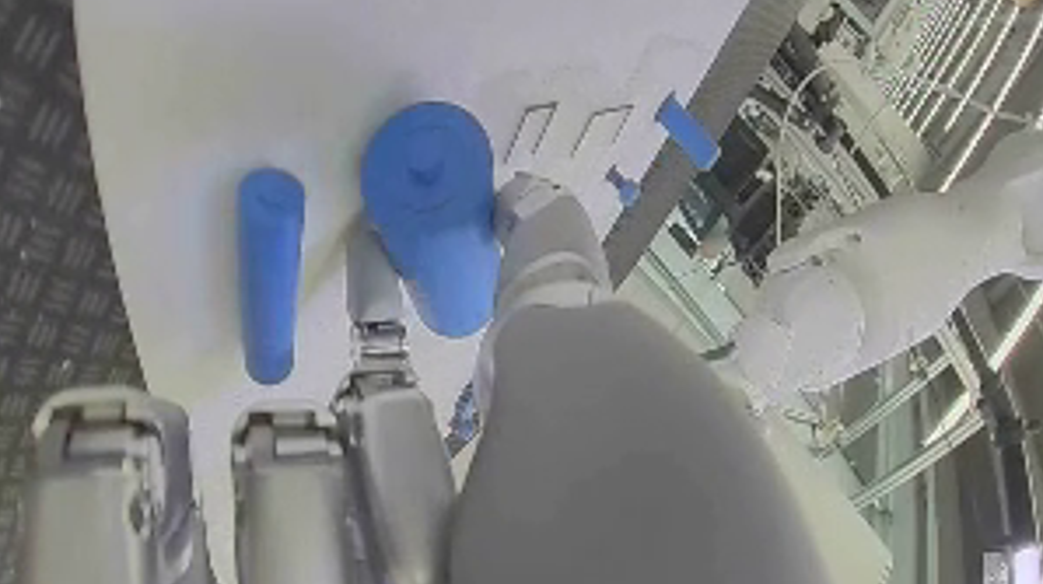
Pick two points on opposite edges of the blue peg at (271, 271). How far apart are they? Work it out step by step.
Real span ≈ 4.7 cm
Edges: (271, 169), (271, 382)
Span in the image = 382 - 169 = 213 px
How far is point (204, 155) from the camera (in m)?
0.081
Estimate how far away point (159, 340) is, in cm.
10.1
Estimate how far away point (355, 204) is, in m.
0.127
